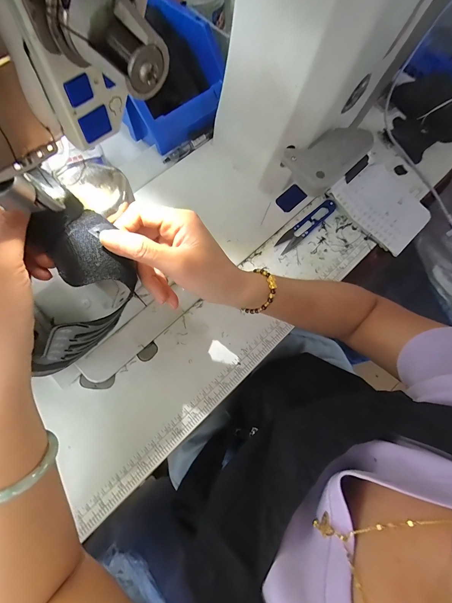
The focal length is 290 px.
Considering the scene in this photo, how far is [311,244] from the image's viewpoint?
0.43m

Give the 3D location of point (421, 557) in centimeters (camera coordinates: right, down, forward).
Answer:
(10.2, 13.4, 15.0)

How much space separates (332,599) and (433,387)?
0.15 meters

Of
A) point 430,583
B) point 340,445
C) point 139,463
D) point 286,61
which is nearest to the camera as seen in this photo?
point 430,583

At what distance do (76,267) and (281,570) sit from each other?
0.803ft

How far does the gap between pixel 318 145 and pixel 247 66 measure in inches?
4.68

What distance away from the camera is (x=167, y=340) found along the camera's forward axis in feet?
1.23

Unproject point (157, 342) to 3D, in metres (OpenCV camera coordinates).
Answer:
(-0.091, 0.054, 0.373)

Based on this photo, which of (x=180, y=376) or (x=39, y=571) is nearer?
(x=39, y=571)

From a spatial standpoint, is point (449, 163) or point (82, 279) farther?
point (449, 163)

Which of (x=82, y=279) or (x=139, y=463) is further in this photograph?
(x=139, y=463)

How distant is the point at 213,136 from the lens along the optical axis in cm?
43.9

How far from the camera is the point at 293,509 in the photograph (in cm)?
20.1

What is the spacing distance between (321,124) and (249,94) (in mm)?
93

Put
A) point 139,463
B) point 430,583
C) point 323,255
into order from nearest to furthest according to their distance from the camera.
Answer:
point 430,583 < point 139,463 < point 323,255

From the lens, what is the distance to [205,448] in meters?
0.49

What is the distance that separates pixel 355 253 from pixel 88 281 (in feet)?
1.20

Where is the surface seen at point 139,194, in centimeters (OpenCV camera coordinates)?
(-12.4, -15.2, 40.9)

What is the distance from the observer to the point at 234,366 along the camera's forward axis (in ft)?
1.20

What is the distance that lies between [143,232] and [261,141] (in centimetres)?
23.6

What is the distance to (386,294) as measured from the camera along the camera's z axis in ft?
2.11

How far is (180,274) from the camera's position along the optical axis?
0.726ft

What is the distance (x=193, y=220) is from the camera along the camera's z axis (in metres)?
0.23
